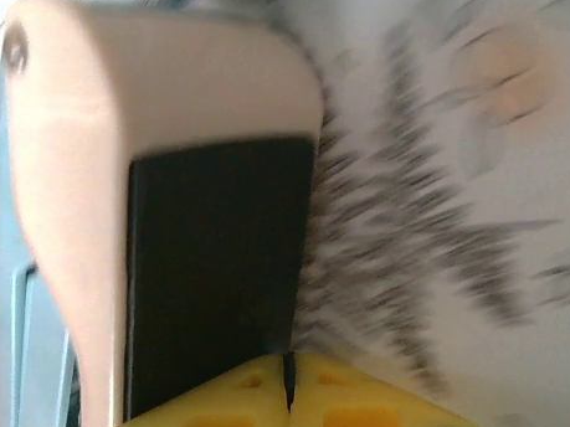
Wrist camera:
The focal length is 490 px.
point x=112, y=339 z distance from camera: 7 cm
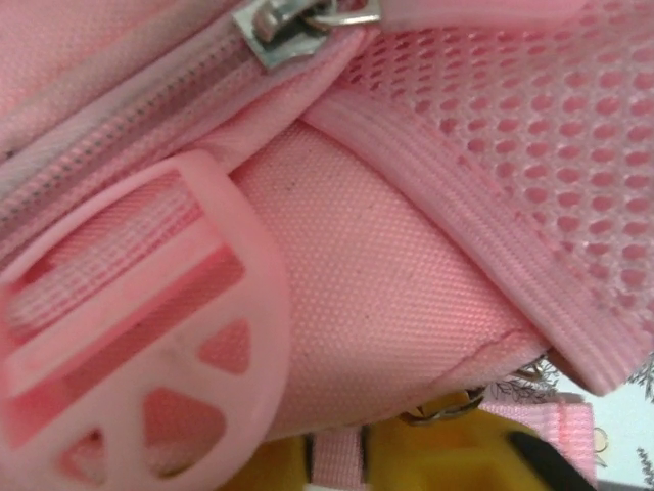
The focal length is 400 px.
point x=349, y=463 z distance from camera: 11 cm
